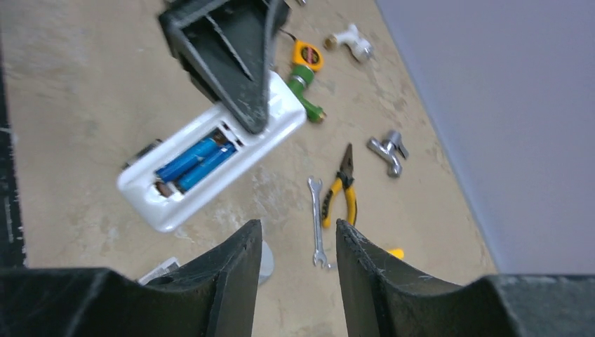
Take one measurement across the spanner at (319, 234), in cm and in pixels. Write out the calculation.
Actual span ≈ 13.6 cm
Endpoints: (312, 177), (323, 267)
Span in the image = √((323 - 312)² + (267 - 177)²) = 91 px
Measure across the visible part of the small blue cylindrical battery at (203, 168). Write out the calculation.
Actual span ≈ 4.3 cm
Endpoints: (179, 188), (233, 145)
Span in the image = √((233 - 179)² + (188 - 145)²) = 69 px
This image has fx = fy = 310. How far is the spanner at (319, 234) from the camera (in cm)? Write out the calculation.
Distance from the camera = focal length · actual span / span in the image = 310 · 13.6 / 91 = 46.3 cm
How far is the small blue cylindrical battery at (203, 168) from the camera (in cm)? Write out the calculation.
Distance from the camera = focal length · actual span / span in the image = 310 · 4.3 / 69 = 19.3 cm
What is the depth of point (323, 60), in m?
0.587
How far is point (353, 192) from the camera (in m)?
0.491
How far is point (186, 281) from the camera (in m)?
0.069
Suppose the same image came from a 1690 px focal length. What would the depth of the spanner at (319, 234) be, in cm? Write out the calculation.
Distance from the camera = focal length · actual span / span in the image = 1690 · 13.6 / 91 = 252.6 cm
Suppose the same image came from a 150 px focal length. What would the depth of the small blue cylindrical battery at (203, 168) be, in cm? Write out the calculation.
Distance from the camera = focal length · actual span / span in the image = 150 · 4.3 / 69 = 9.3 cm
